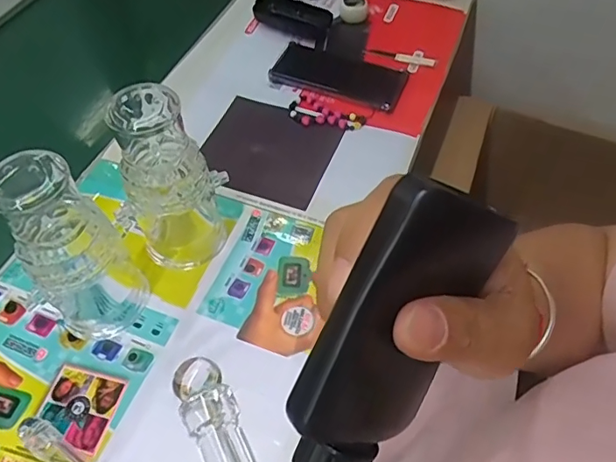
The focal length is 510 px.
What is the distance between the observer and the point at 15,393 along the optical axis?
0.43 meters

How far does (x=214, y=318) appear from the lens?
0.46 metres

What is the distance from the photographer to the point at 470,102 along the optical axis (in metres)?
0.79

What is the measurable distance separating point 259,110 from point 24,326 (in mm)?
345

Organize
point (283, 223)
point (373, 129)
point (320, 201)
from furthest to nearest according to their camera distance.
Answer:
point (320, 201) > point (373, 129) > point (283, 223)

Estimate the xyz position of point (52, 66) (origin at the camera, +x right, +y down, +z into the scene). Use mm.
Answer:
(-487, -315, 974)

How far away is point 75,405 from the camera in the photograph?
420 millimetres

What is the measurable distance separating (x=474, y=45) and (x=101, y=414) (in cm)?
78.6

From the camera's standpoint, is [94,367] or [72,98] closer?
[94,367]

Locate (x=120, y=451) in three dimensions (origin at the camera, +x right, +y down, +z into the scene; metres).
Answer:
(-0.147, 0.173, 0.398)

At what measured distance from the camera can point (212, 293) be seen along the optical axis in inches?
18.87

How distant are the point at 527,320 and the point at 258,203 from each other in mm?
380

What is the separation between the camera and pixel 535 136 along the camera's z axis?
0.80m

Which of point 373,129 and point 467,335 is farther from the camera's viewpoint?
point 373,129

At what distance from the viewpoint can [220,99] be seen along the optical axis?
66.4cm

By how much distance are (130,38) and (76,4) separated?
0.10 metres

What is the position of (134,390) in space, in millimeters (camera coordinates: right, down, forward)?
(-145, 134, 427)

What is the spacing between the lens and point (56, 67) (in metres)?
0.98

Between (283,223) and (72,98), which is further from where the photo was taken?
(72,98)

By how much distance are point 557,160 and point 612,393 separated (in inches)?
25.01

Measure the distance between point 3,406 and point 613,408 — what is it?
0.44 meters

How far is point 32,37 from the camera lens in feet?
3.06

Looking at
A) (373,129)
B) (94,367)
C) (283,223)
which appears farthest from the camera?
(373,129)
